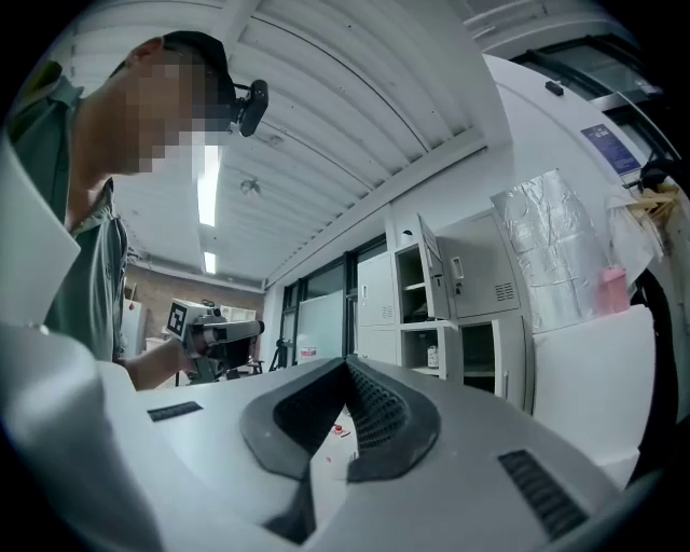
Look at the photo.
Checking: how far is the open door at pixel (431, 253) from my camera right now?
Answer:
1.9 feet.
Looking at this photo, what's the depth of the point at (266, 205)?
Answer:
6.4 feet.
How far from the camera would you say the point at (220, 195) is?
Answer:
5.4 feet.
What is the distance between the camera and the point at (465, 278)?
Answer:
2.0 feet.
